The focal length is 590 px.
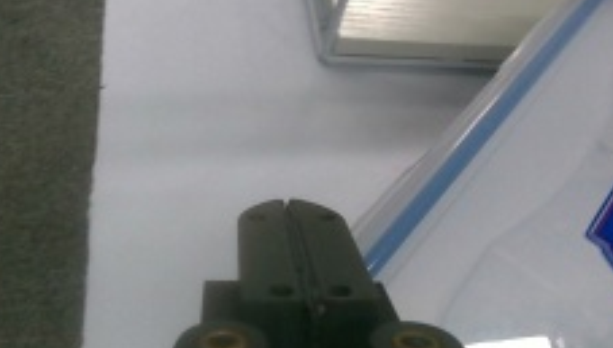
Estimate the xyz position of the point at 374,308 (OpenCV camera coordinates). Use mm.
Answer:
(9, 19, 83)

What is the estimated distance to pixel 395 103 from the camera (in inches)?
10.00

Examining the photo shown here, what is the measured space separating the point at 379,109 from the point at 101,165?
0.377 feet

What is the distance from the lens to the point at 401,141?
24.3cm

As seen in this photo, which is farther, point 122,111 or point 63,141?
point 63,141

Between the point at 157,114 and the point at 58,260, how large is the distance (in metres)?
0.78

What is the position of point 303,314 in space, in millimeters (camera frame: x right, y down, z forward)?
(-1, 20, 82)

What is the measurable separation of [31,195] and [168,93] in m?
0.84

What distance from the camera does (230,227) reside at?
207 millimetres

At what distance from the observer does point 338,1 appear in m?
0.25

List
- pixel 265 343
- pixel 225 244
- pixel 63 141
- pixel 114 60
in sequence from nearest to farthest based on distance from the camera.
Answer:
pixel 265 343, pixel 225 244, pixel 114 60, pixel 63 141

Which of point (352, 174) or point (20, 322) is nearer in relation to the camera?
point (352, 174)

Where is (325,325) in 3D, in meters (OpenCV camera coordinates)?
(0.002, 0.021, 0.081)

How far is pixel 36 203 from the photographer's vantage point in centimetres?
95.3

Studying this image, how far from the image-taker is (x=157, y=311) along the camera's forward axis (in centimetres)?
18.5

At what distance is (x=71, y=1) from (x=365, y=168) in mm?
1171

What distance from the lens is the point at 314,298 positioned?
0.08m

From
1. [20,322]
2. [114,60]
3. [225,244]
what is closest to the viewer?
[225,244]

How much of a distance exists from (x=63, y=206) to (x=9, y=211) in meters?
0.09

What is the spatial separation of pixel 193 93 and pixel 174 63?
0.02 meters

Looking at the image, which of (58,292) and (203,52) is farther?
(58,292)

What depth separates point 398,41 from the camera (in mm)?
256

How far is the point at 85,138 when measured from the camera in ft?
3.41
